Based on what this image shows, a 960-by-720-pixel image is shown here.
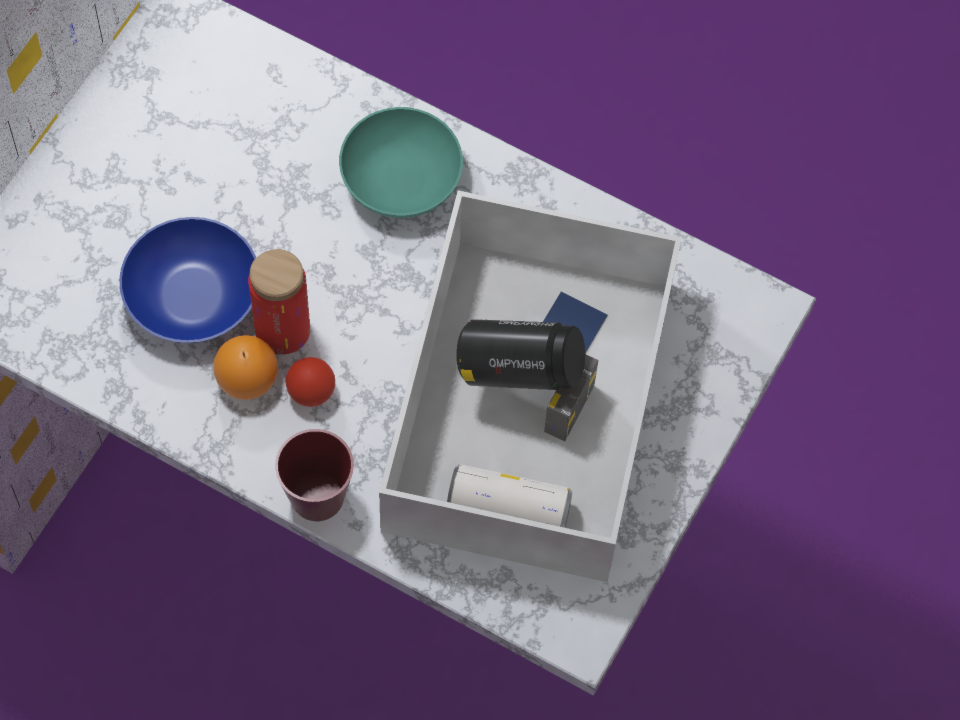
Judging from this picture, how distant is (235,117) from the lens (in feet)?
9.96

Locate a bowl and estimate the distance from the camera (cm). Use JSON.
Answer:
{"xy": [400, 162], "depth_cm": 301.2}

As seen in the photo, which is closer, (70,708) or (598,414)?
(598,414)

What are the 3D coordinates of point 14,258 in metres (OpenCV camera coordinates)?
(-0.546, -0.119, 2.950)

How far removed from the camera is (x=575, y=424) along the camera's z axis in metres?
2.88

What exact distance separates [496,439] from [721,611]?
3.052 ft

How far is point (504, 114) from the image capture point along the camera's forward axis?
403.0 centimetres

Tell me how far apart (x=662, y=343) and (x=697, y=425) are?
0.11m

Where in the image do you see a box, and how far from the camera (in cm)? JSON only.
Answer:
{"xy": [570, 402], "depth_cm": 280.9}

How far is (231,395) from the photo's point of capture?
2.85 metres

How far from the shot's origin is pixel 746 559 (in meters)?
3.72

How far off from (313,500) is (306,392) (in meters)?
0.16

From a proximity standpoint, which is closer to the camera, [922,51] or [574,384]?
[574,384]

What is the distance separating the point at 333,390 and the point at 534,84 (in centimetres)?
131.4

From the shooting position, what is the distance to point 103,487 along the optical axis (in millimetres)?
3745

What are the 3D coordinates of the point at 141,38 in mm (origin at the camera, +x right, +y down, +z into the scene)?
(-414, -394, 3080)

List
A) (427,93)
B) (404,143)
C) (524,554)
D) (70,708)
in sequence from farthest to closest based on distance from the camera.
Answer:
(427,93) > (70,708) > (404,143) > (524,554)

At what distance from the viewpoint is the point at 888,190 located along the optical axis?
398.9 centimetres

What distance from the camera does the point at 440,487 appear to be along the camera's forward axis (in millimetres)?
2839
